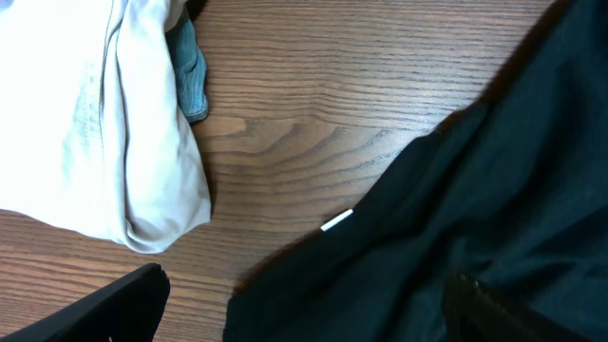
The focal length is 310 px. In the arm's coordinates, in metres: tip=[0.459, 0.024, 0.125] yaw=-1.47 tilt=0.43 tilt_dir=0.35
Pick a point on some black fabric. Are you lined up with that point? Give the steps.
Black fabric: pixel (484, 207)
Going straight down, the gripper lands at: (324, 211)
Offset right in the picture ≈ 0.103 m
Offset up in the picture ≈ 0.007 m
Picture right, in the arm's axes = (cos(yaw), sin(yaw)) = (cos(-1.47), sin(-1.47)) = (0.101, -0.995)
Picture up, in the arm's axes = (-sin(yaw), cos(yaw)) = (0.995, 0.101)
Move = offset right × picture right + offset up × picture up = 0.103 × (0.101, -0.995) + 0.007 × (0.995, 0.101) = (0.017, -0.102) m
New position = tip + move = (0.459, 0.024) + (0.017, -0.102) = (0.476, -0.078) m
Length of the move = √(0.017² + (-0.102)²) = 0.103 m
Lined up (within 0.02 m)? 0.103 ≥ 0.02, so no
